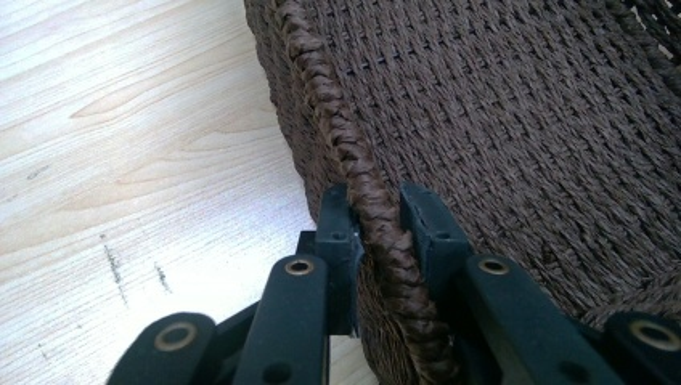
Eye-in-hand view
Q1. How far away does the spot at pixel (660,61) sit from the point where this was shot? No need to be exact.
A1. about 0.23 m

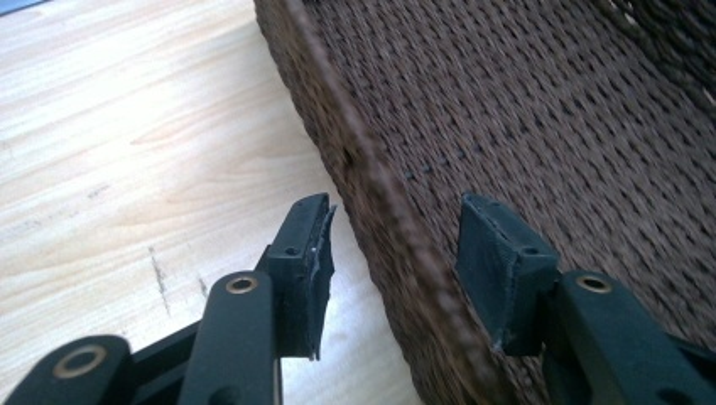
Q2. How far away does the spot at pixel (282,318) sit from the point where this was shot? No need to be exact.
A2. about 0.08 m

